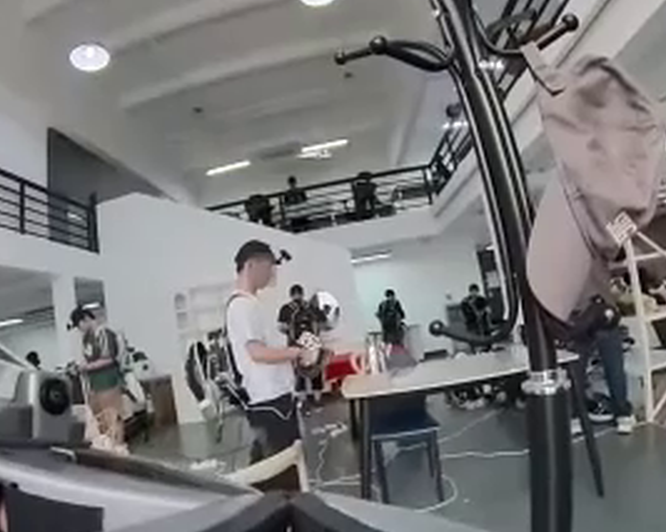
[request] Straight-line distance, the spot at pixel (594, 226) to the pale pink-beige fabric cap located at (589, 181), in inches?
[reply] approximately 1.7 in
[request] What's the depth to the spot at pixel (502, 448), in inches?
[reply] approximately 100.0 in
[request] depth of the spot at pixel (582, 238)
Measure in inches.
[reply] approximately 13.9 in
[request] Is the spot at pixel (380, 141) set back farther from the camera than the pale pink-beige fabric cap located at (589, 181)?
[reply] yes
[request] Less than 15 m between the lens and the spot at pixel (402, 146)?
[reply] yes
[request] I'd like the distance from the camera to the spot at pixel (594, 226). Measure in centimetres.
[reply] approximately 34.5 cm
